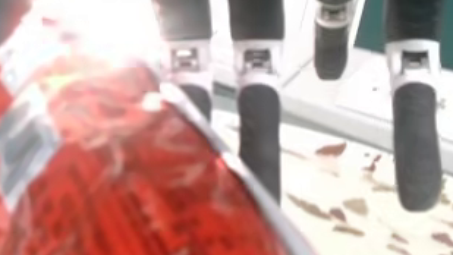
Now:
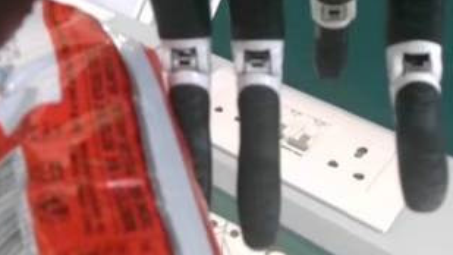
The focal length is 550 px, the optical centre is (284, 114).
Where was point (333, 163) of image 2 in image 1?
out of view
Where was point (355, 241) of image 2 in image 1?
out of view
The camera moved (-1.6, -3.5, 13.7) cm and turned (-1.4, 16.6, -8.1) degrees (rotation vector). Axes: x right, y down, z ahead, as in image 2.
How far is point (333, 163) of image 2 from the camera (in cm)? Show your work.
In image 1: out of view, so can't triangulate
Estimated depth ≈ 41.1 cm
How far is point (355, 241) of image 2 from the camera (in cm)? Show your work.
In image 1: out of view, so can't triangulate
Estimated depth ≈ 36.6 cm
